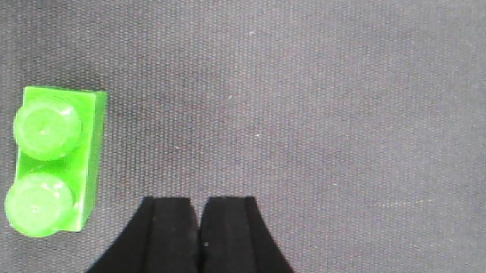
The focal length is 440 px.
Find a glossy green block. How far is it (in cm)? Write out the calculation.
Pixel: (58, 123)
Endpoints: (47, 234), (63, 88)
Apparent size = √((63 - 47)² + (234 - 88)²) = 147 px
True size ≈ 6.2 cm
Depth = focal length × true size / apparent size = 440 × 6.2 / 147 = 18.6 cm
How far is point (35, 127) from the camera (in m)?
0.179
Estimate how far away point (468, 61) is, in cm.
24.0
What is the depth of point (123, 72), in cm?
22.9
